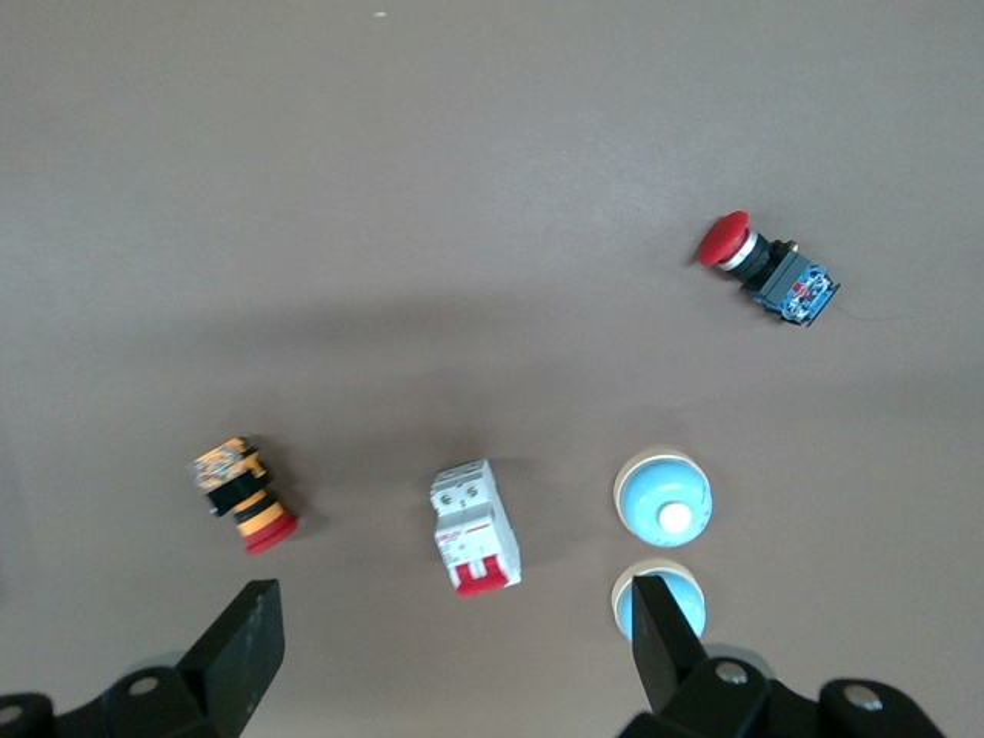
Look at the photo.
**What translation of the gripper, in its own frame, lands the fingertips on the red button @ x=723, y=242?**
right by 0.147 metres, then up by 0.114 metres, then forward by 0.199 metres

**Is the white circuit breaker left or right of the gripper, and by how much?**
right by 0.002 metres

